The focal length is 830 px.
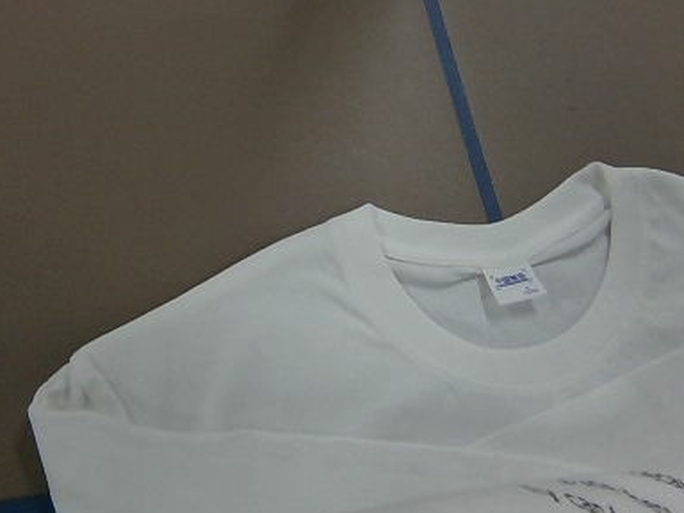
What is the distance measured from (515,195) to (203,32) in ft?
0.70

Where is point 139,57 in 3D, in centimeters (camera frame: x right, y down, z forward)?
(-12.1, -11.9, 48.3)

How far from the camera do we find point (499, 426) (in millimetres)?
451

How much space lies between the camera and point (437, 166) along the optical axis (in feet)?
1.65

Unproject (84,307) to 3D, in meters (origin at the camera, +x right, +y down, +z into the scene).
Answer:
(-0.134, 0.027, 0.426)

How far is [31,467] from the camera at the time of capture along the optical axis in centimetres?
39.5

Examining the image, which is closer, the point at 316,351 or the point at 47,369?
the point at 47,369

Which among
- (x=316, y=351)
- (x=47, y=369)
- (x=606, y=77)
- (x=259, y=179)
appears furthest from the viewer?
(x=606, y=77)

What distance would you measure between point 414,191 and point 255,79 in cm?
11.7

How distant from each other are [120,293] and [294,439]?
0.387ft

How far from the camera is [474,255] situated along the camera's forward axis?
486 millimetres

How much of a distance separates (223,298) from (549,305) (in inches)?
7.30

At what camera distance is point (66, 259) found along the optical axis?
1.418ft

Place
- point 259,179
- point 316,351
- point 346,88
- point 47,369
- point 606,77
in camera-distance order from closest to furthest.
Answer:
point 47,369
point 316,351
point 259,179
point 346,88
point 606,77

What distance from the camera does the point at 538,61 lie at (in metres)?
0.55

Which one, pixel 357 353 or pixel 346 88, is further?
pixel 346 88

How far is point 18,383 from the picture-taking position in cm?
40.6

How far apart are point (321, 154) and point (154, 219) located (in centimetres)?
10.7

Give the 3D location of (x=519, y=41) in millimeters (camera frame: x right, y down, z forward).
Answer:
(117, -142, 549)

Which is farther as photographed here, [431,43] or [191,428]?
[431,43]

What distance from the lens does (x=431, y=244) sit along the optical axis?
482 mm

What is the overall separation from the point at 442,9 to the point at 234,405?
0.29m

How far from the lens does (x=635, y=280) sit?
503 mm
